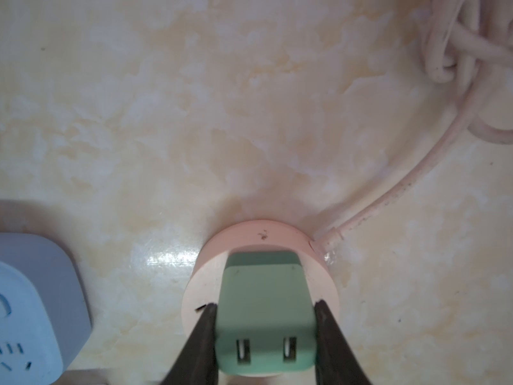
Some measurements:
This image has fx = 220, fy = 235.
1. Sliding a ruler held flat across the picture from its top edge downward, which of the round pink socket at (260, 233) or the green plug at (264, 300) does the ruler reach first?
The round pink socket.
2. Cropping in from just one edge, from which edge, bottom or top, would the green plug at (264, 300) survive longer than the round pink socket at (260, 233)?
Top.
